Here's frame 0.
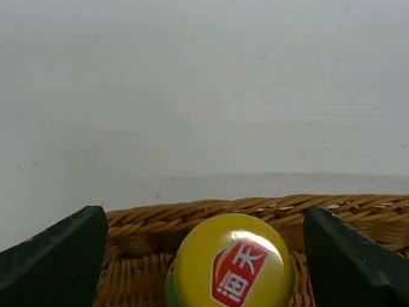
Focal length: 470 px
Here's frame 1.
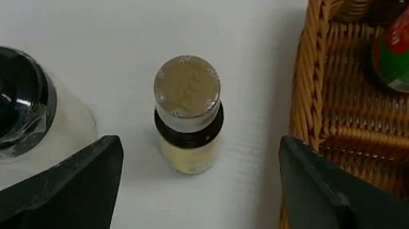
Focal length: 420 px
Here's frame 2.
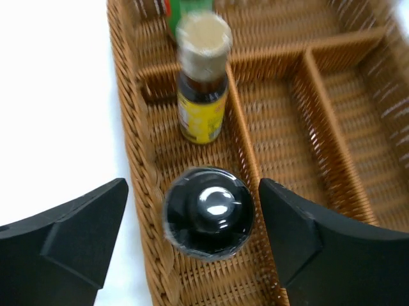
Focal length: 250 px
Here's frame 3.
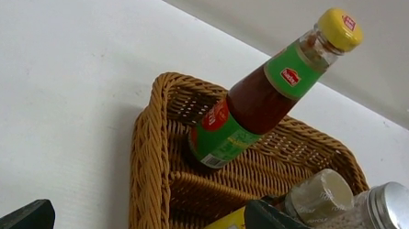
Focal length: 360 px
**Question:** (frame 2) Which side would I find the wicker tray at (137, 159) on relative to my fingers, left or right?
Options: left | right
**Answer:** left

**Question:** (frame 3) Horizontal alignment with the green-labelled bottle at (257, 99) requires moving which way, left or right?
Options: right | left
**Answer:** right

